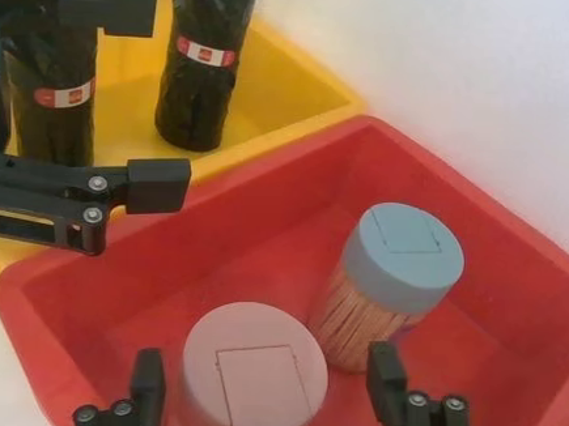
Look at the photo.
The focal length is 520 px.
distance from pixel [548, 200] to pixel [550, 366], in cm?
9.2

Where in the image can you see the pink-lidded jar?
[253, 367]

